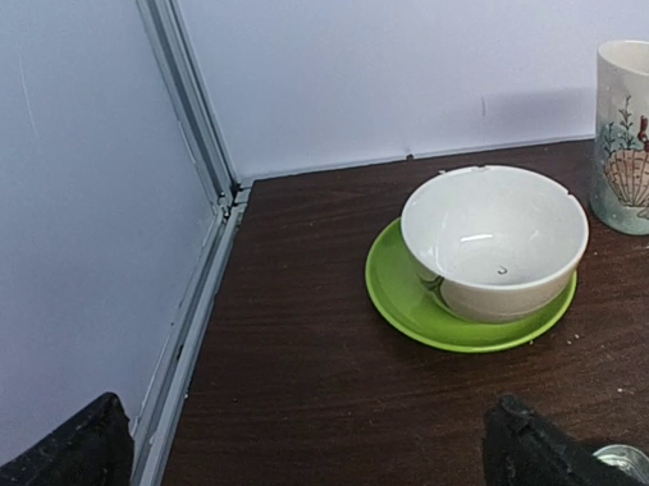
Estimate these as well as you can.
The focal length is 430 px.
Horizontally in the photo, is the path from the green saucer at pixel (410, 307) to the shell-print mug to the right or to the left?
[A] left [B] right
B
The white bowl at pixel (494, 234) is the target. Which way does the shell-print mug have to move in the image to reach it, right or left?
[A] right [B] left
B
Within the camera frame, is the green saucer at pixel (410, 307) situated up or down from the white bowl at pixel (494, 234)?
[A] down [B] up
A
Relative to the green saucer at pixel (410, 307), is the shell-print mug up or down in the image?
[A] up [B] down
A
